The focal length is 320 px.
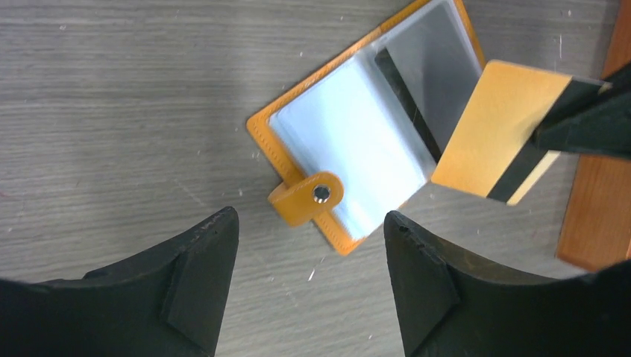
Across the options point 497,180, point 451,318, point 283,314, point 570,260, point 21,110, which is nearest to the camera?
point 451,318

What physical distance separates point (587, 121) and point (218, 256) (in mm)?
168

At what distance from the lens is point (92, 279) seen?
0.072 meters

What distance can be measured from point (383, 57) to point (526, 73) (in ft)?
0.240

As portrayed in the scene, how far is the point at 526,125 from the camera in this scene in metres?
0.160

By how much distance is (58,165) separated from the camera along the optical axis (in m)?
0.152

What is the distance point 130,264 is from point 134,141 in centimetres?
9.5

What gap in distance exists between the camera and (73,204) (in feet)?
0.514

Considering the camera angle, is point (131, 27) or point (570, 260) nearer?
point (131, 27)

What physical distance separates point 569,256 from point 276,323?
0.258 meters

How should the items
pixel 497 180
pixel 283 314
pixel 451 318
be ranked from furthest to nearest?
pixel 283 314
pixel 497 180
pixel 451 318

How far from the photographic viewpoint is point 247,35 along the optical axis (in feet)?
0.560

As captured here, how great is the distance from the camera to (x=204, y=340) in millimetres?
104

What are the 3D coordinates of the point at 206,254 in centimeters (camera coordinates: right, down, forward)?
(-3.6, 2.5, 10.6)

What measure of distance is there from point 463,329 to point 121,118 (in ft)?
0.548

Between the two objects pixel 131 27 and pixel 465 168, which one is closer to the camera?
pixel 131 27

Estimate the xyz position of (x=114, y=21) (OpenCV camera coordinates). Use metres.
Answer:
(-0.094, -0.074, 0.150)

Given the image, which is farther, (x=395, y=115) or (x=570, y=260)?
(x=570, y=260)

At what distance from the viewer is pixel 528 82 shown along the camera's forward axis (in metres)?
0.147

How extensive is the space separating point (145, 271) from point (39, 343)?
0.033m

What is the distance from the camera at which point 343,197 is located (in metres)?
0.193

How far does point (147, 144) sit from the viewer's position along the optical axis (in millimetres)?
163

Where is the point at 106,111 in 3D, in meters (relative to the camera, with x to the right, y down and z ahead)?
(-0.101, -0.033, 0.155)
